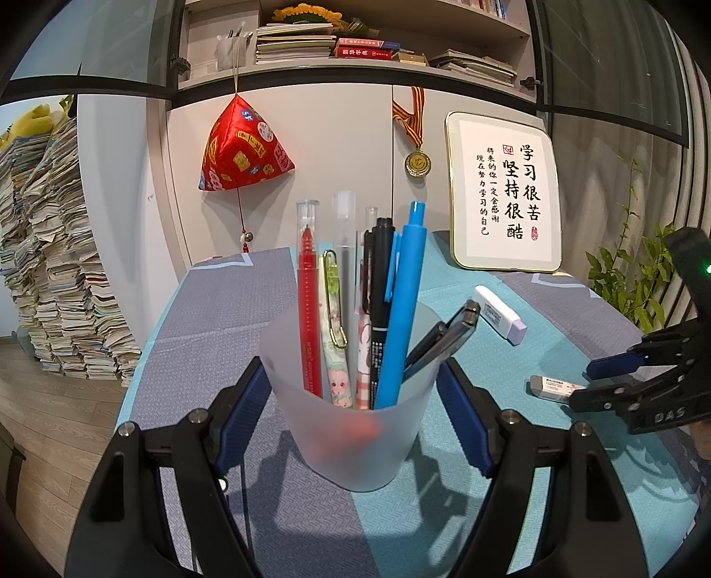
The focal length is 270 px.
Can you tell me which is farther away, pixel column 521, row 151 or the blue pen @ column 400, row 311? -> pixel column 521, row 151
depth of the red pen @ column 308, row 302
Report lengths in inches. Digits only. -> 4.6
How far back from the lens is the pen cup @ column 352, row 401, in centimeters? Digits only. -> 11.1
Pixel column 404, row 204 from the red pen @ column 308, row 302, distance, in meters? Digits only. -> 0.588
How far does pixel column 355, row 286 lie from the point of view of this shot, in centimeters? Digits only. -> 11.9
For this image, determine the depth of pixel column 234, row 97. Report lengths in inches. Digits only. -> 16.2
